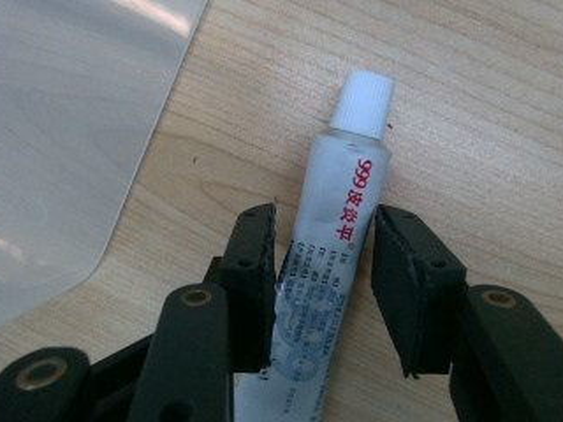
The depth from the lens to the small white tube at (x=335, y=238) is 9 centimetres.
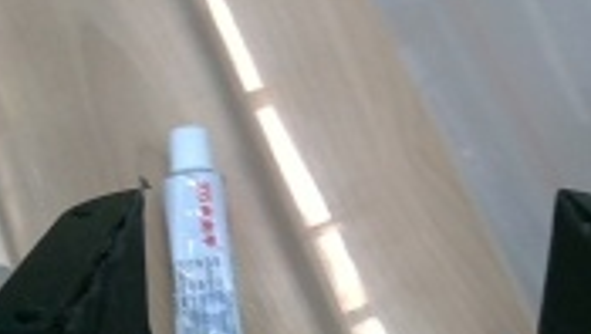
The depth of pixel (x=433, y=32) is 29 centimetres.
